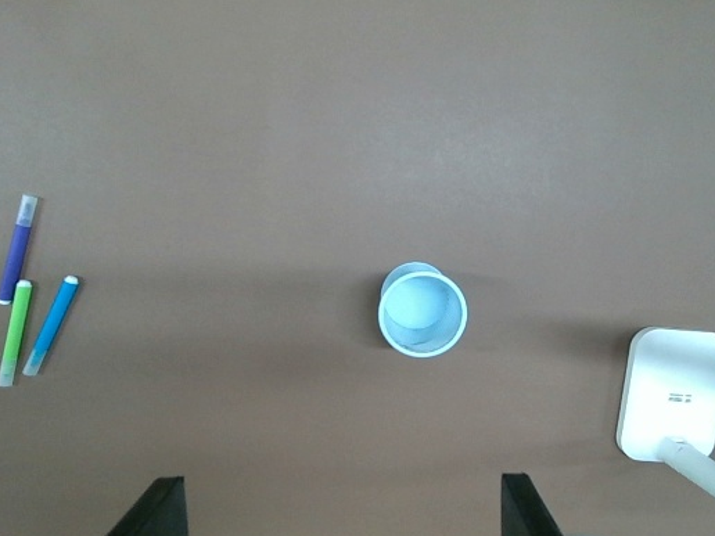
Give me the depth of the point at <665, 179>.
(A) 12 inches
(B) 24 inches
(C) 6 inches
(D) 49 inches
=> (B)
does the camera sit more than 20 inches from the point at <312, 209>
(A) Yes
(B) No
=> (A)
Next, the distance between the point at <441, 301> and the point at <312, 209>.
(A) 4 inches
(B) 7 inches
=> (B)
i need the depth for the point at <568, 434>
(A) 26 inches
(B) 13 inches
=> (A)
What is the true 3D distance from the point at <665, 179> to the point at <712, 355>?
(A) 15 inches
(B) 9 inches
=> (B)
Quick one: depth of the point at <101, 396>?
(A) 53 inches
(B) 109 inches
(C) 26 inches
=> (C)
